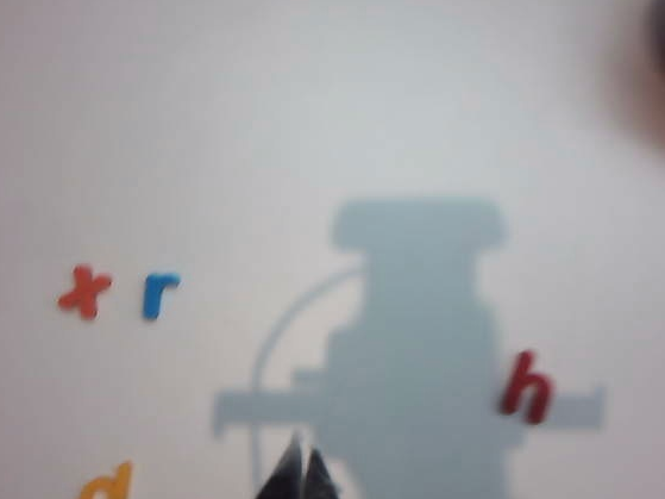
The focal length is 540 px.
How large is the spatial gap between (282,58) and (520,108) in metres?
0.134

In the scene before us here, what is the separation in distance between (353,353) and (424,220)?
0.260 ft

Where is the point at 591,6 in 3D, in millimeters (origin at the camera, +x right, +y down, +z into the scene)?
(142, -133, 294)

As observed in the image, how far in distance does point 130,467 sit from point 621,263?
10.80 inches

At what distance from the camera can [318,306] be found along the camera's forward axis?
0.286 meters

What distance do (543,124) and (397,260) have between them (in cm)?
10.8

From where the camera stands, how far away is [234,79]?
30.5 cm

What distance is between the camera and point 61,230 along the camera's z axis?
0.989 feet

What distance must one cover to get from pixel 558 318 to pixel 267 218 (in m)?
0.162

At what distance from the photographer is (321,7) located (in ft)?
1.003

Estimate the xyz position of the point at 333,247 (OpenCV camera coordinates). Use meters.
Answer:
(0.001, -0.001, 0.290)

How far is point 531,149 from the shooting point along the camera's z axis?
288mm

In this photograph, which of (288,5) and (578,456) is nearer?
(578,456)

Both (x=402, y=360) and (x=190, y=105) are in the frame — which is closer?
(x=402, y=360)

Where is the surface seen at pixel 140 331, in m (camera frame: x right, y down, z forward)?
(-0.101, 0.043, 0.291)

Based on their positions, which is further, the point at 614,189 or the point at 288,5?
the point at 288,5

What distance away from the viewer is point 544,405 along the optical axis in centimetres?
26.9

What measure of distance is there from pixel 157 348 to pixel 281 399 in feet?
0.232

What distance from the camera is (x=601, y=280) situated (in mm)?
278

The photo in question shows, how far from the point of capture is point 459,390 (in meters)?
0.276

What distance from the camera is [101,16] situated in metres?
0.315
